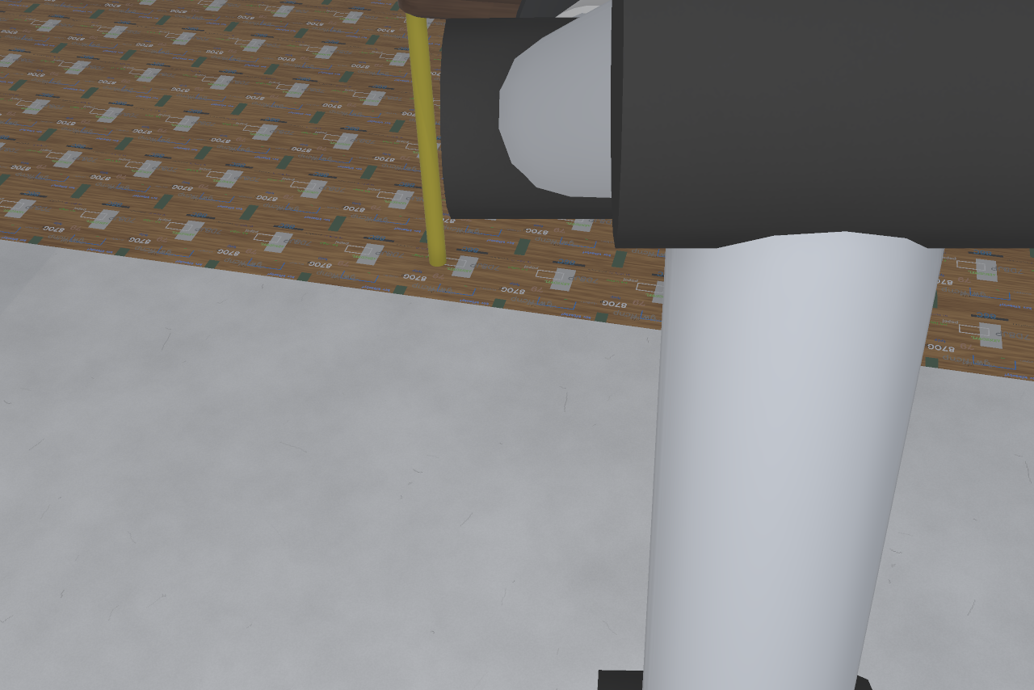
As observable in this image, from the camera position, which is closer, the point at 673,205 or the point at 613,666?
the point at 673,205

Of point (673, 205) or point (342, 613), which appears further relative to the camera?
point (342, 613)

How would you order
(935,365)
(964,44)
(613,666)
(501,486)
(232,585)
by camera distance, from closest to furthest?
(964,44) < (613,666) < (232,585) < (501,486) < (935,365)

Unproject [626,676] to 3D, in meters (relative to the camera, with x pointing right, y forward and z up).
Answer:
(0.032, 0.354, -0.097)

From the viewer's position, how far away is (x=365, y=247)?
6.539 feet

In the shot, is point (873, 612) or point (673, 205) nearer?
point (673, 205)

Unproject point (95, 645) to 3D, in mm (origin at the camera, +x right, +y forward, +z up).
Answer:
(-185, 533, -132)

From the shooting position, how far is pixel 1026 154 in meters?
0.196

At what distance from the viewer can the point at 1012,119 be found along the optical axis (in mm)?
193

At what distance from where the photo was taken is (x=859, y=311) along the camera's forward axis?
0.740 ft

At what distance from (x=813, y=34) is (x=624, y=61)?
0.098 feet

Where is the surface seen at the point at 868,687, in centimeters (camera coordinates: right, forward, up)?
(10.1, 34.7, -9.8)

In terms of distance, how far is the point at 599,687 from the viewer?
0.350m

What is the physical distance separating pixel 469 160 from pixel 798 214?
21.4cm

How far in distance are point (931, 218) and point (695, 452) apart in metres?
0.074

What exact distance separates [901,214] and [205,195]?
202.2cm

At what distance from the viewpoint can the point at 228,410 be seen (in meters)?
0.643

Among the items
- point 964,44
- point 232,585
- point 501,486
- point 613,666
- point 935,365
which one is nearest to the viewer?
point 964,44

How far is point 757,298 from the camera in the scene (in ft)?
0.745

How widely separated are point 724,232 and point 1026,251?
1889 mm

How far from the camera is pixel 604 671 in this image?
0.365m

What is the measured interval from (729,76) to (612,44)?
61 millimetres

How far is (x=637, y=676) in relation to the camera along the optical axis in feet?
1.160
